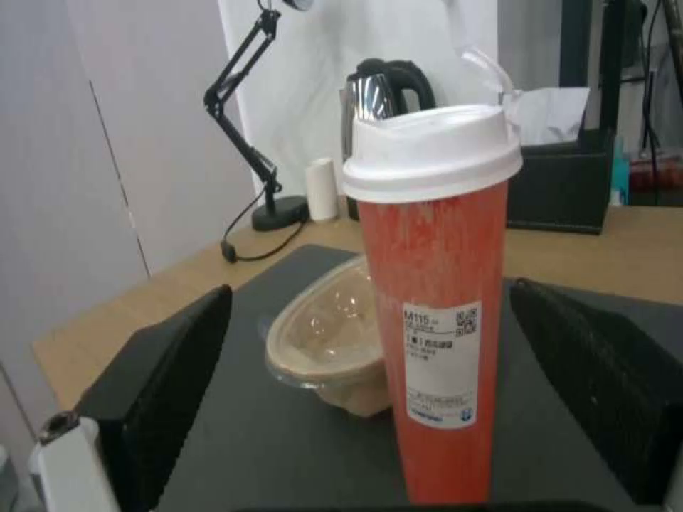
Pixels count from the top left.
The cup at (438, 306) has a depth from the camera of 16.3 centimetres.
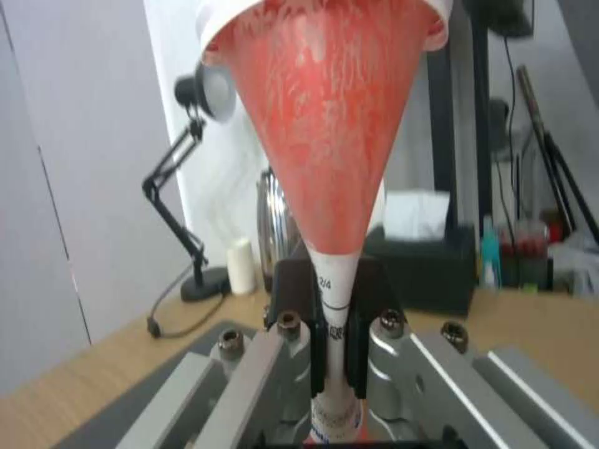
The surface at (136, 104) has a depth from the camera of 113.2 centimetres.
